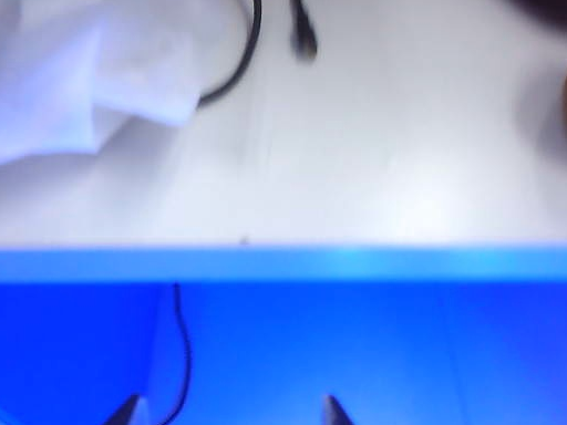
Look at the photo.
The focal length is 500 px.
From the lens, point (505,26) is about 28 centimetres away.
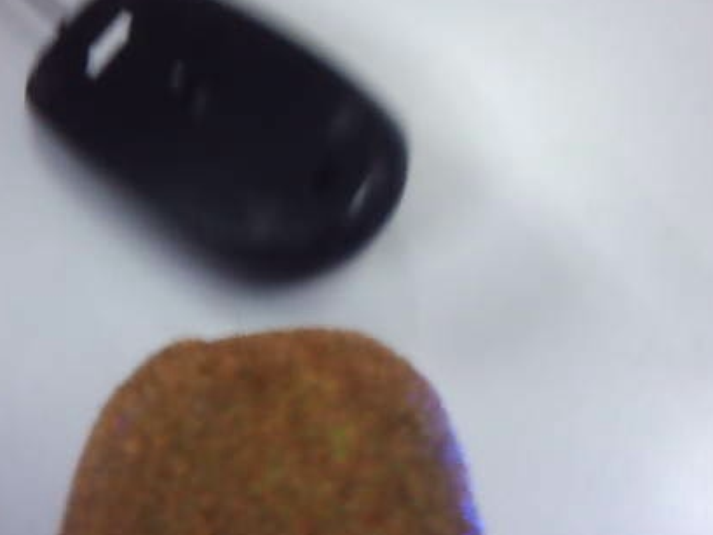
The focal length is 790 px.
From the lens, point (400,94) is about 22 centimetres away.
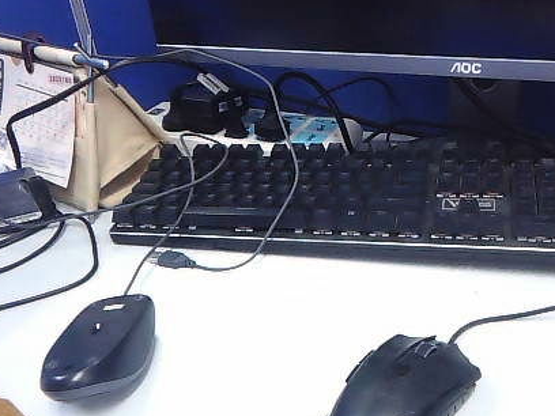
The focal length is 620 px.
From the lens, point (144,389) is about 42 centimetres away.
